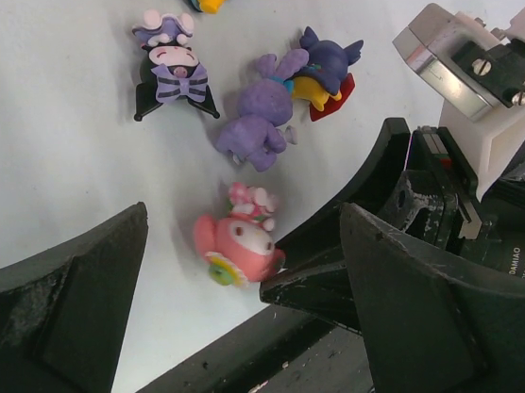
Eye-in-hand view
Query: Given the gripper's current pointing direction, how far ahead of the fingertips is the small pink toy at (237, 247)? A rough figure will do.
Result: 16 mm
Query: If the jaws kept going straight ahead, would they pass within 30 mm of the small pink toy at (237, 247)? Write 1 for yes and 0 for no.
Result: 0
